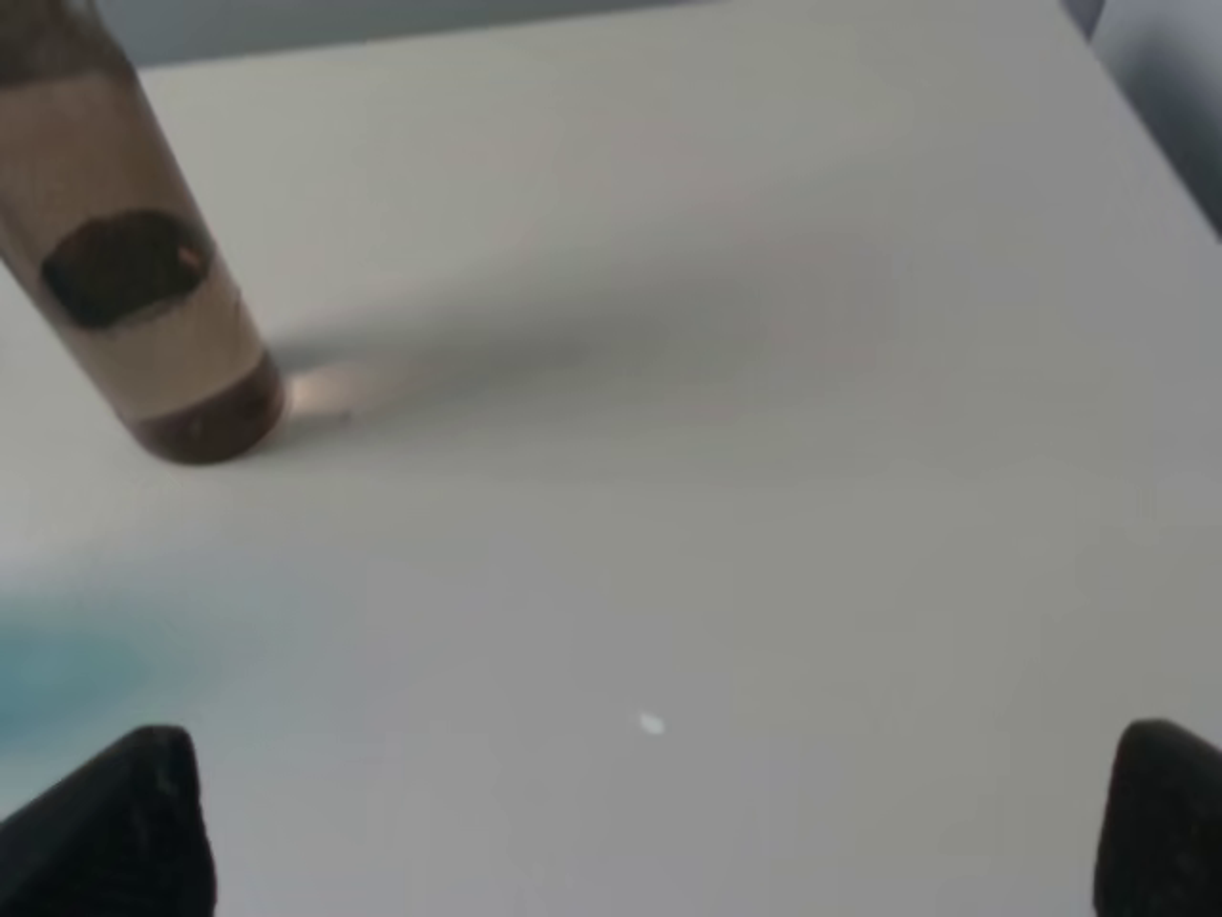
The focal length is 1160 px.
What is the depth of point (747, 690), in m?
0.368
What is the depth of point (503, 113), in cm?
53.3
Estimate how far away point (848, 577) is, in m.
0.391
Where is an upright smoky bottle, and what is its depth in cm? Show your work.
Position in the image: (144, 287)
Endpoints: (15, 277), (189, 194)
Size in pixels = sqrt((189 - 15)**2 + (277 - 194)**2) = 193 px
Physical size ~ 5.5 cm
Depth = focal length * physical size / size in pixels = 1160 * 5.5 / 193 = 33.1 cm
